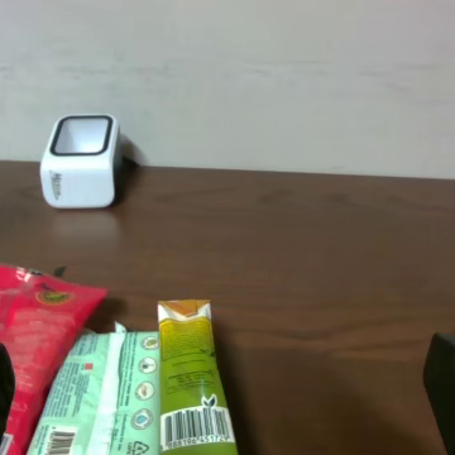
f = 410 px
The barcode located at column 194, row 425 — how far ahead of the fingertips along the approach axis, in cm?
6.9 centimetres
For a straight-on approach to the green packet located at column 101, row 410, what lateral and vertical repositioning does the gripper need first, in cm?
Left by 6.7 centimetres; down by 13.4 centimetres
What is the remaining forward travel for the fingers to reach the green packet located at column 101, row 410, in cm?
10.7 centimetres
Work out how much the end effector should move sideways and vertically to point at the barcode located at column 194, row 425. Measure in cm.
Left by 0.9 centimetres; down by 10.0 centimetres
